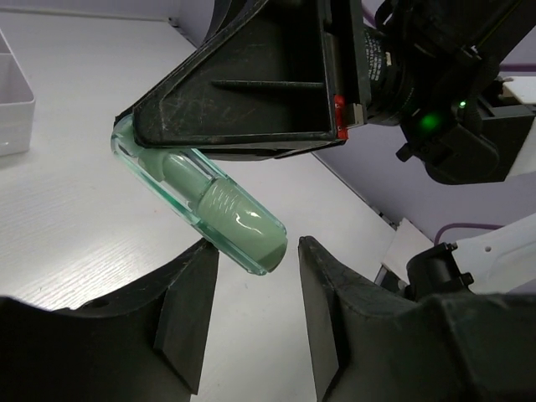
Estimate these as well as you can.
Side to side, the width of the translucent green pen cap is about 23 millimeters.
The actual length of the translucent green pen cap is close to 77 millimeters.
